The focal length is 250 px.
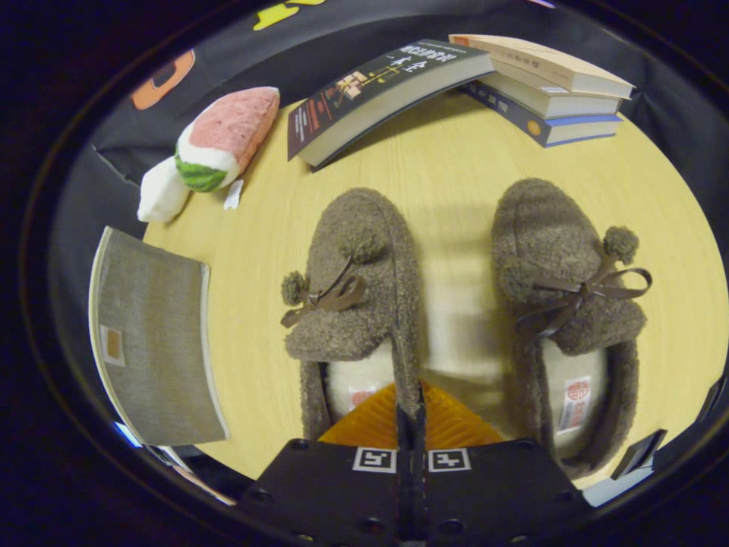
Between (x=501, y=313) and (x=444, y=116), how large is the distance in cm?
28.6

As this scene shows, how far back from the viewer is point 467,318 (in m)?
0.161

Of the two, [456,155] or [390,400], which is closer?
[390,400]

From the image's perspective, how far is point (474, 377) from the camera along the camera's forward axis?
0.145 meters

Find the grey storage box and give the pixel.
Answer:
(153,342)

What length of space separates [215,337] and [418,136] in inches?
14.54

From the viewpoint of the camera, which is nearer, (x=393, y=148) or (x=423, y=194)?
(x=423, y=194)

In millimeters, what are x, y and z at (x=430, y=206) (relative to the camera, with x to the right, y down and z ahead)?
(56, -69, 205)

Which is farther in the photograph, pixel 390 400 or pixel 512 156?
pixel 512 156

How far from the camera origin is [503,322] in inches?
5.93

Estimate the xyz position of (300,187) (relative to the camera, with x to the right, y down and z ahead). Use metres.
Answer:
(-0.083, -0.119, 0.277)

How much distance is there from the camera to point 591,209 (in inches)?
5.73

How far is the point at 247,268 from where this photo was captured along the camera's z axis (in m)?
0.262

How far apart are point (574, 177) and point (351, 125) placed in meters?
0.248

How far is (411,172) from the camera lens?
8.90 inches

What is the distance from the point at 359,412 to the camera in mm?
100

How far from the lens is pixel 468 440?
0.223ft

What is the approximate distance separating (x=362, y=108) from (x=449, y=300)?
0.236 metres
